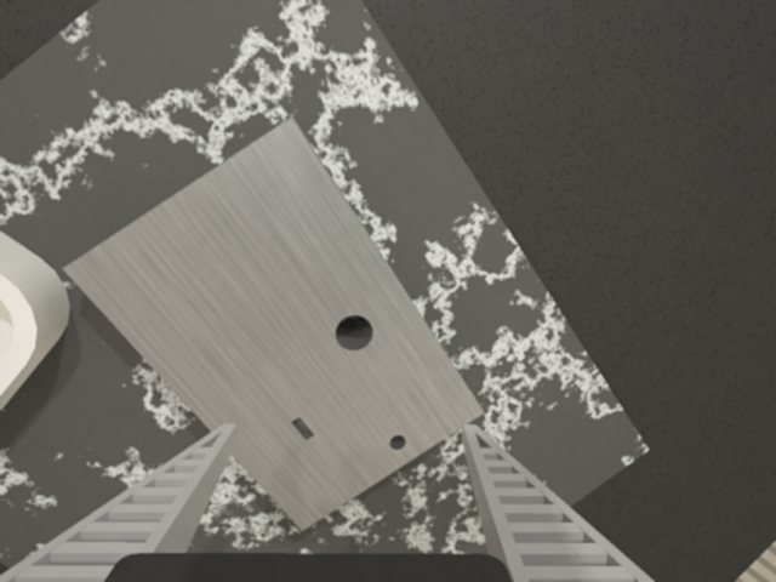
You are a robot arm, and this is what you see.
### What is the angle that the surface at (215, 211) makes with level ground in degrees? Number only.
0

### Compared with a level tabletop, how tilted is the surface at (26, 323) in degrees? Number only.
0

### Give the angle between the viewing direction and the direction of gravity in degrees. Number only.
19

